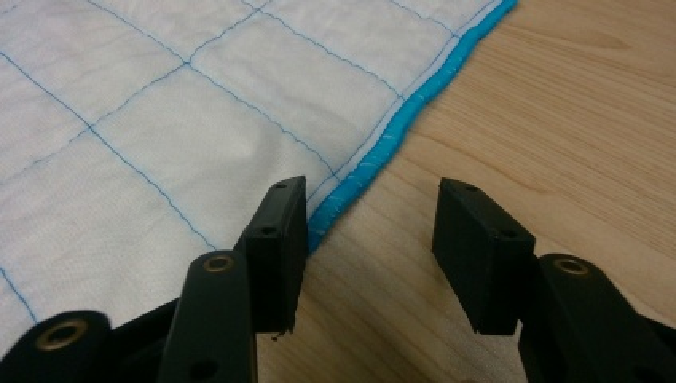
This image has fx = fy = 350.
How far into the scene is the blue hem at 383,147, counting from the camera? A rough figure will do. Tell me briefly. 13 centimetres from the camera.
How far off is the blue hem at 383,147 from the surface at 257,221? A rough figure will do. Tell me briefly. About 7 centimetres apart.
is the surface at 592,227 more distant from the lens than the surface at 222,120 no
